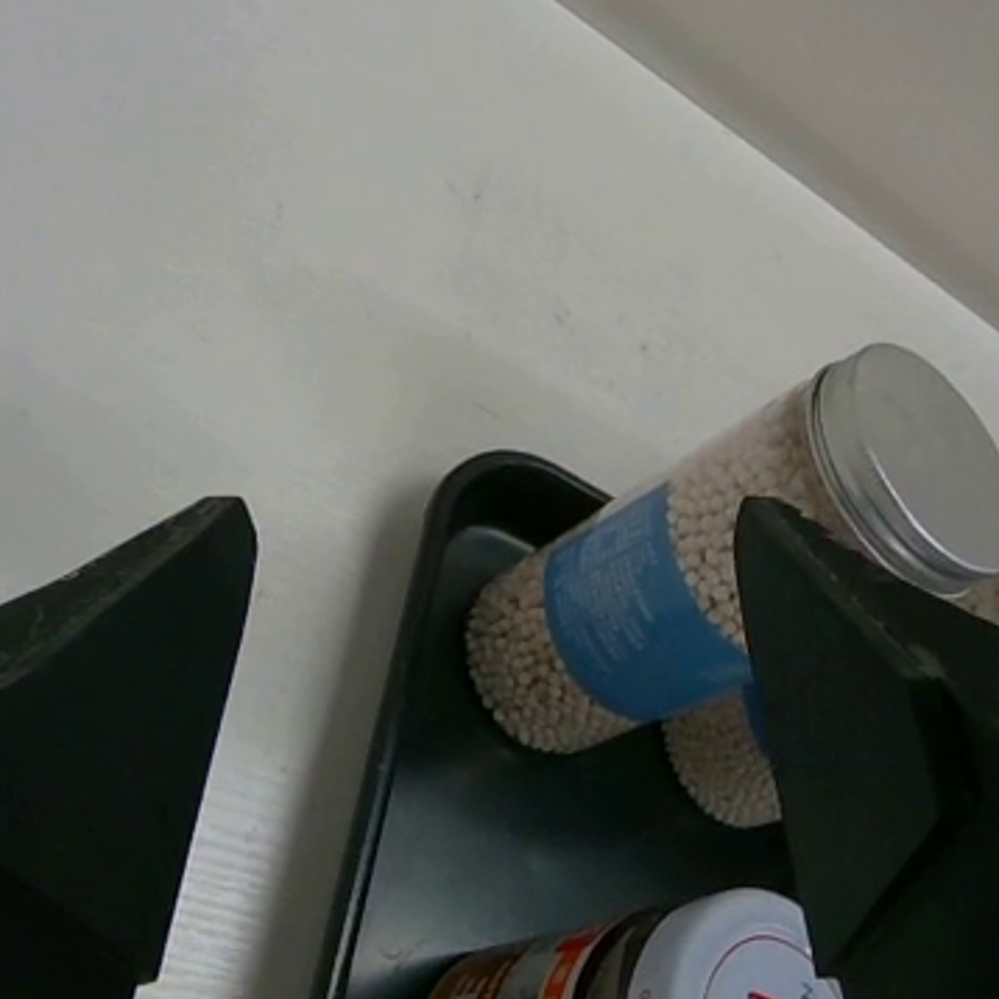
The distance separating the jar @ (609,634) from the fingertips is 137 mm.
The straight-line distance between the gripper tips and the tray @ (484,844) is 181 mm.
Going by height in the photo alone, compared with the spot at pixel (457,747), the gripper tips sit higher.
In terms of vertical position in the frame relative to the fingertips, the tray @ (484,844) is further down.
